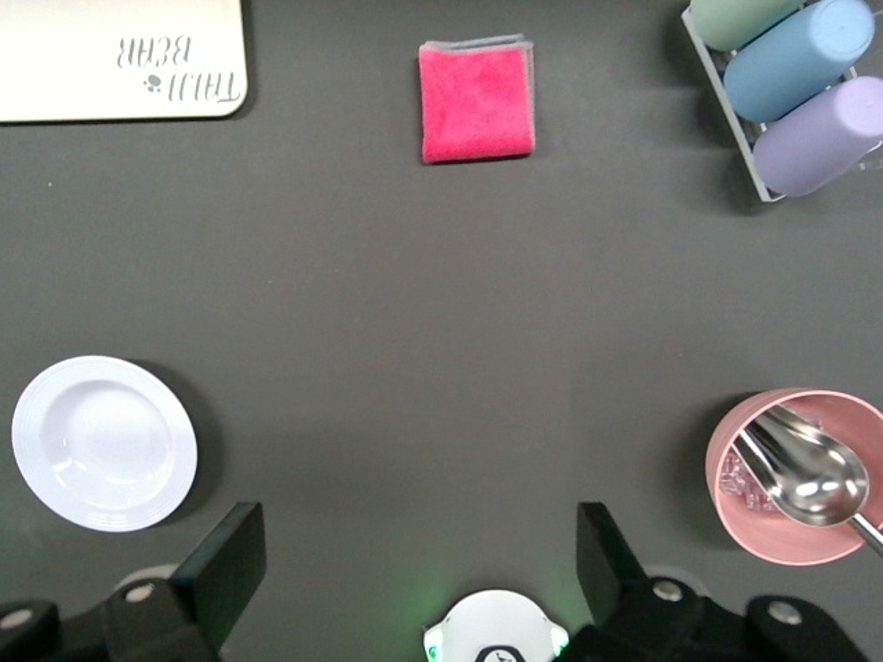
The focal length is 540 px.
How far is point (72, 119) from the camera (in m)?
0.593
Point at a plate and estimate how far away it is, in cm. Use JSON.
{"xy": [104, 442], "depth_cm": 65.4}
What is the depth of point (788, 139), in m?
0.481
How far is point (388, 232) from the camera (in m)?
0.606
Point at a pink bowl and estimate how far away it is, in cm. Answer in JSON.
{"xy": [773, 530], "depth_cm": 60.4}
